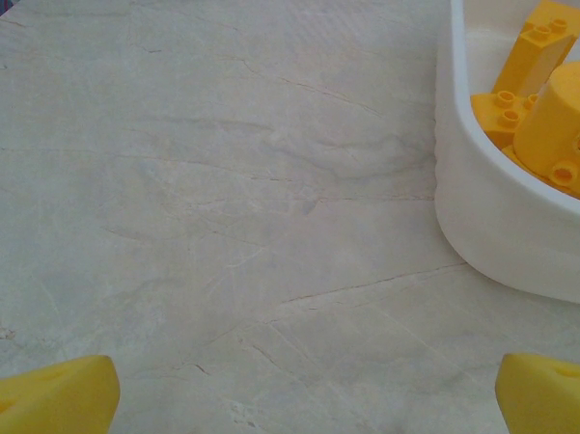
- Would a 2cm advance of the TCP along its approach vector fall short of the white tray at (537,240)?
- yep
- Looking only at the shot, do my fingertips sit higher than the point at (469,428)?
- yep
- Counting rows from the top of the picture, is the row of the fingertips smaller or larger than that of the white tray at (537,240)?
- larger
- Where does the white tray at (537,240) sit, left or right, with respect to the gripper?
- right
